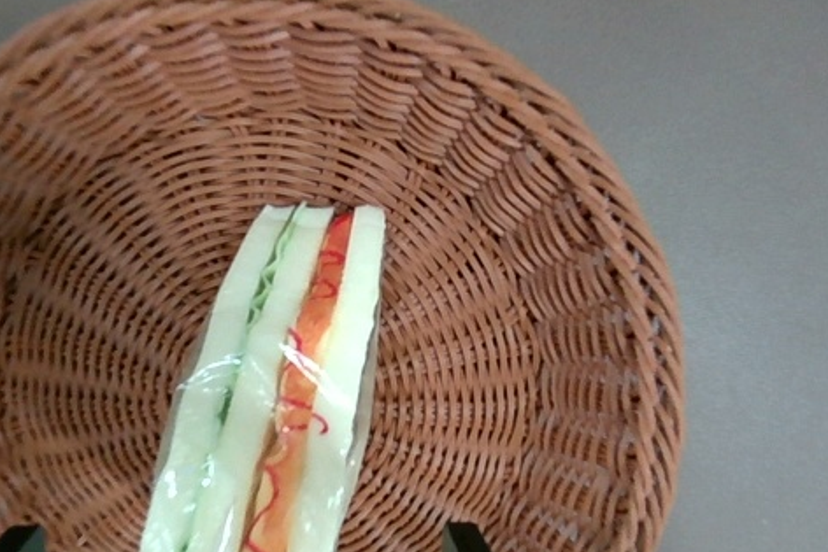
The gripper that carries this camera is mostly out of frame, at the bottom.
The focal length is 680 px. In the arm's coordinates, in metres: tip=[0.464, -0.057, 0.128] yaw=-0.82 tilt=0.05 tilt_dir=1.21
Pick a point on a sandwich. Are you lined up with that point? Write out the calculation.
Sandwich: pixel (269, 445)
Spot straight below the gripper: (287, 532)
Error right in the picture ≈ -0.006 m
Error up in the picture ≈ 0.019 m
Picture right, in the arm's axes = (cos(yaw), sin(yaw)) = (cos(-0.82), sin(-0.82)) = (0.682, -0.731)
Picture up, in the arm's axes = (-sin(yaw), cos(yaw)) = (0.731, 0.682)
Move = error right * picture right + error up * picture up = -0.006 * (0.682, -0.731) + 0.019 * (0.731, 0.682) = (0.010, 0.017) m
New position = tip + move = (0.464, -0.057) + (0.010, 0.017) = (0.474, -0.040) m
Distance to move = sqrt(0.010^2 + 0.017^2) = 0.01972 m
Lined up (within 0.02 m)? 0.01972 < 0.02, so yes
